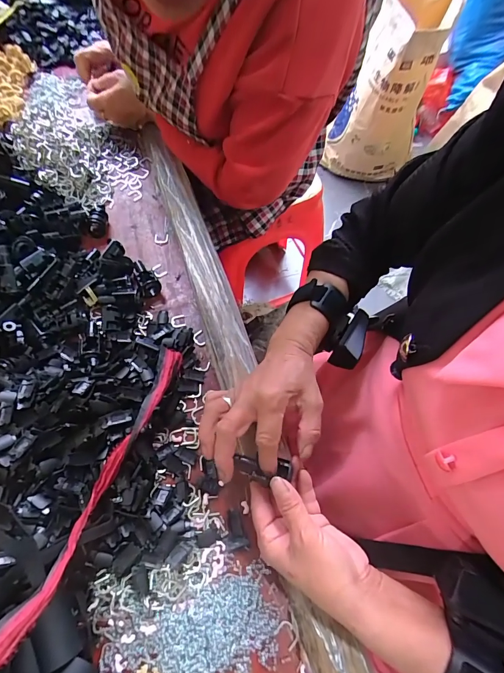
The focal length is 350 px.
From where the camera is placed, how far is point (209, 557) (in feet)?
1.012

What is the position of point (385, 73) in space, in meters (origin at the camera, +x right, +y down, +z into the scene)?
(0.390, -0.770, 1.146)

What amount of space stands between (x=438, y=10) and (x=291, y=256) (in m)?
0.814

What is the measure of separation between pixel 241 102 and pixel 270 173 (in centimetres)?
9.4

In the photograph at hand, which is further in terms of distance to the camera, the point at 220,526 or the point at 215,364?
the point at 215,364

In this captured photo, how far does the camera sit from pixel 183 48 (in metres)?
0.435

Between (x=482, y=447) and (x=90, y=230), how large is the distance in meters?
0.516

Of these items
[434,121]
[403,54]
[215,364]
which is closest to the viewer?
[215,364]

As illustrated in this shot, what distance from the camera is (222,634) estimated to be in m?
0.274

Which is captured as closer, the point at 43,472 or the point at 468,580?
the point at 468,580

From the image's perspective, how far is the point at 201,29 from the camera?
40.5cm

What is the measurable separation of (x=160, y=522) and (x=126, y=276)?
0.294 meters

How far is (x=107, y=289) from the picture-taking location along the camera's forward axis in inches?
17.67

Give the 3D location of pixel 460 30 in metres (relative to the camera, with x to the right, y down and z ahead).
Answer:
(0.737, -1.077, 1.408)

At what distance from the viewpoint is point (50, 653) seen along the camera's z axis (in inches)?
9.51

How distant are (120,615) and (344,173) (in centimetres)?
164.2

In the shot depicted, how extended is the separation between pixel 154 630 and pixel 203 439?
0.546ft

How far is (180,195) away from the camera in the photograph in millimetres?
531

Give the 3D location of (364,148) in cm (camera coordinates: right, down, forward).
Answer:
(40.8, -68.1, 138.9)

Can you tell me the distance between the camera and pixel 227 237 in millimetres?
700

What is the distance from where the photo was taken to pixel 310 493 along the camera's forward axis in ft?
1.004

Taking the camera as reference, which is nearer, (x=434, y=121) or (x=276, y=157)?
(x=276, y=157)

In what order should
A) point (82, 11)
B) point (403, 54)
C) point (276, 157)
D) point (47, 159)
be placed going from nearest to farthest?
point (276, 157)
point (47, 159)
point (82, 11)
point (403, 54)
